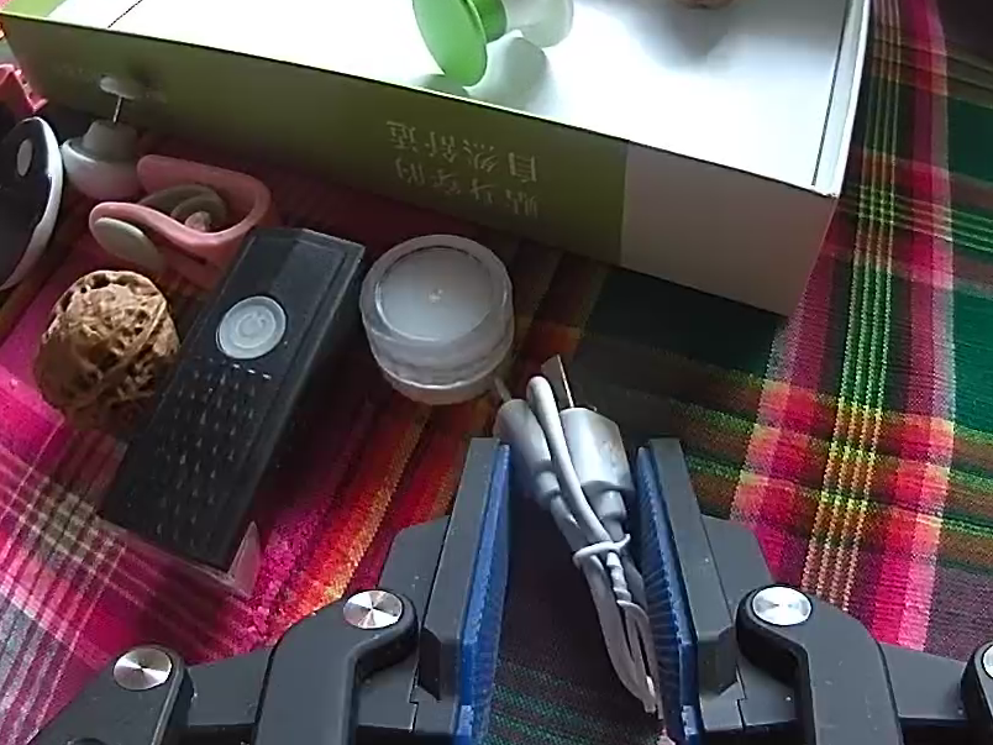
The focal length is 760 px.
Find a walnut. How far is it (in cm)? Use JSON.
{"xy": [109, 351], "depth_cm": 12.0}
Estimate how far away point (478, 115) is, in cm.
13.7
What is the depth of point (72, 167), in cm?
15.7
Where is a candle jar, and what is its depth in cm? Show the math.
Position in the image: (436, 314)
Opposite edges: (366, 334), (513, 305)
Span in pixels = √((513 − 366)² + (334 − 305)²) = 150 px
Physical span ≈ 2.6 cm
Depth = focal length × physical span ÷ span in pixels = 760 × 2.6 ÷ 150 = 13.2 cm
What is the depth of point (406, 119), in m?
0.145
